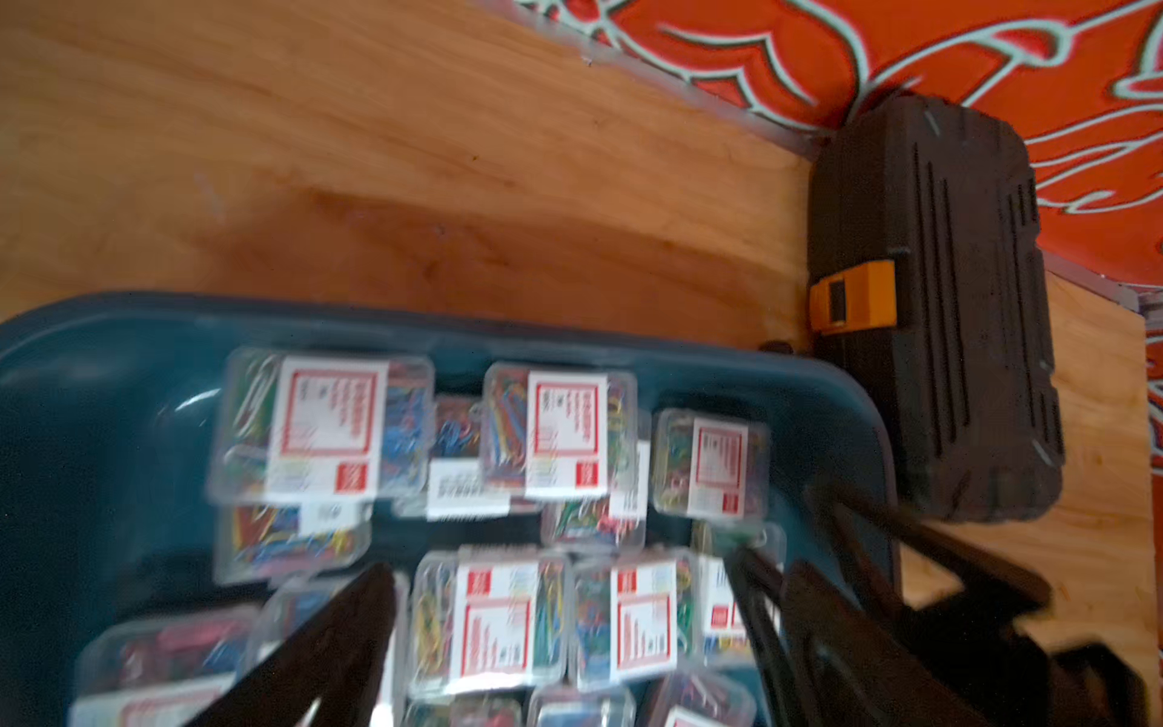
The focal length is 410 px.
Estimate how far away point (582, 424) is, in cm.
17.7
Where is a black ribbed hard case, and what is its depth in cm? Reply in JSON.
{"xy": [943, 316], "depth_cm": 23.9}
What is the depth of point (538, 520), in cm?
20.5
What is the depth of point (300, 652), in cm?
6.8
